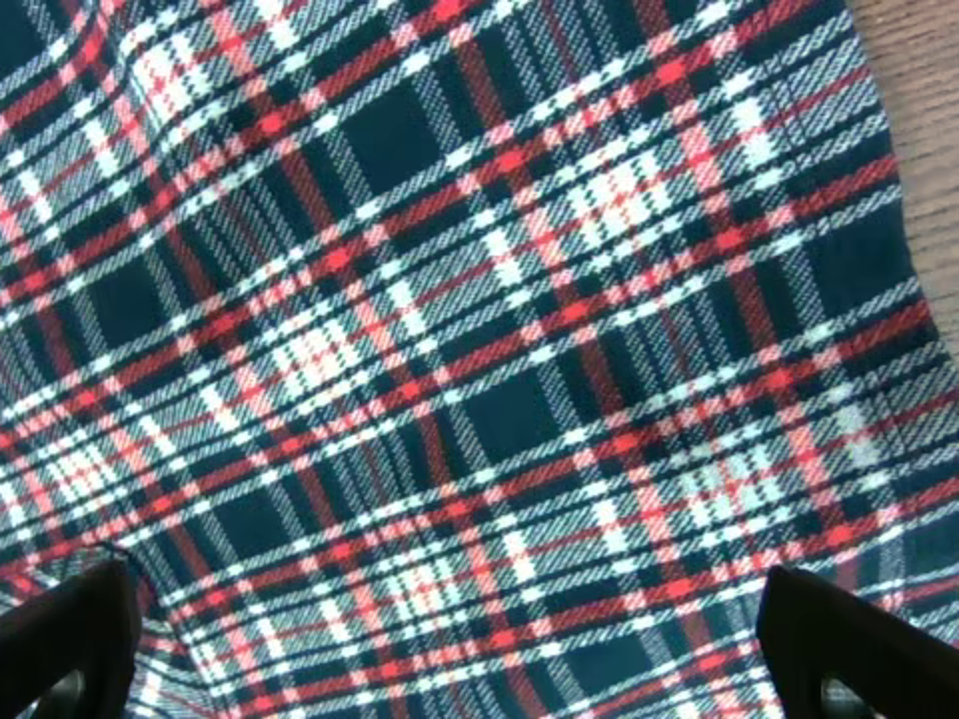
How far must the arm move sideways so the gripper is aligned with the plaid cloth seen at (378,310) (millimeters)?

22 mm left

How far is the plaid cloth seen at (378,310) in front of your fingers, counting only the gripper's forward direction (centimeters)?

9 cm

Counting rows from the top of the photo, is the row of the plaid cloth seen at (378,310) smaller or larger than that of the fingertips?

smaller

